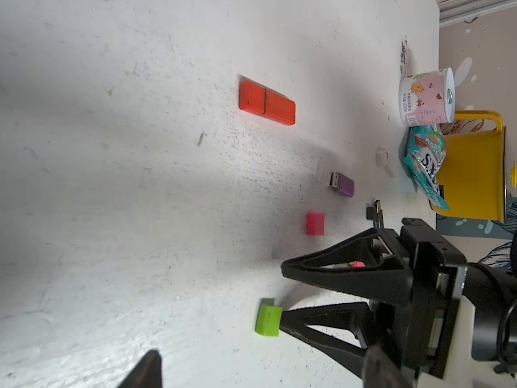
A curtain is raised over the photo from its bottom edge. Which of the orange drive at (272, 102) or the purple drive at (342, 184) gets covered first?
The purple drive.

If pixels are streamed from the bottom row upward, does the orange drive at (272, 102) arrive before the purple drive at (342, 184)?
No.

